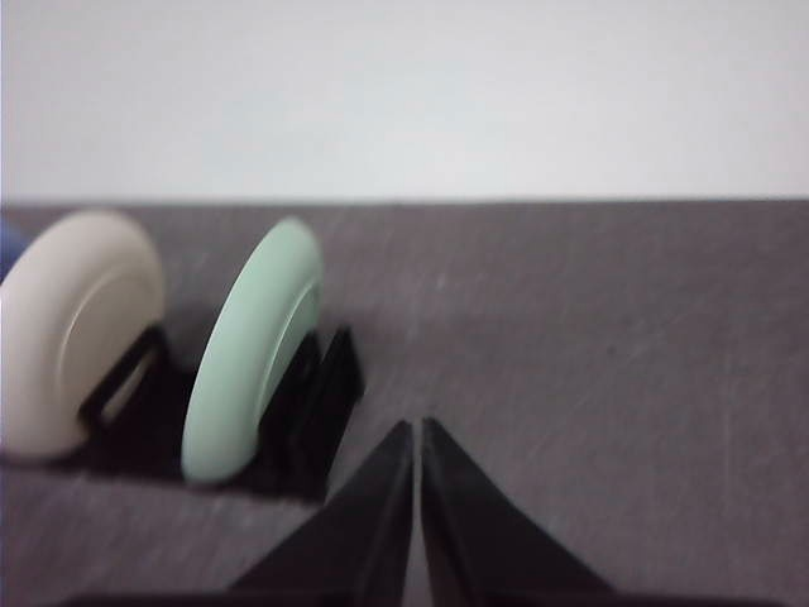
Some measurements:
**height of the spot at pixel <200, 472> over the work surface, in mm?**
86 millimeters

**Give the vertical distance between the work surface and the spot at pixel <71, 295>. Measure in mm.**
162 millimeters

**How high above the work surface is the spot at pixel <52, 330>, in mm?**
152 millimeters

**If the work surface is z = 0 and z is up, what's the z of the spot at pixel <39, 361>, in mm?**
139 millimeters

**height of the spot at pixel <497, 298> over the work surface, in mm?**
0 millimeters

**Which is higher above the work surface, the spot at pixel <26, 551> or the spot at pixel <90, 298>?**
the spot at pixel <90, 298>

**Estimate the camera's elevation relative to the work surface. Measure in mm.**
373 millimeters

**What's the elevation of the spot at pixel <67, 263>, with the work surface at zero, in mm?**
182 millimeters

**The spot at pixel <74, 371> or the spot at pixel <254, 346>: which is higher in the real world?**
the spot at pixel <254, 346>

